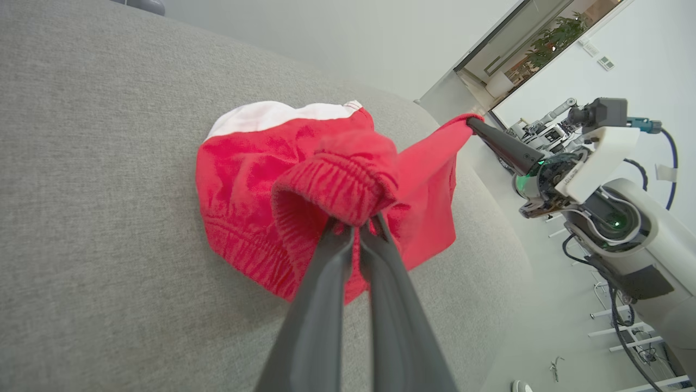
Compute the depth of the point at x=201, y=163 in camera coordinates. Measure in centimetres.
17.3 cm
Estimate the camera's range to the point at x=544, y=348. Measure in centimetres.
105.9 cm
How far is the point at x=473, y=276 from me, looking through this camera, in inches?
13.7 in
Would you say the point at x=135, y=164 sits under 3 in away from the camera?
No
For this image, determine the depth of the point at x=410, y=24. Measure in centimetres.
77.7 cm
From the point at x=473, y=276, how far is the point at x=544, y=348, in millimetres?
1107 mm
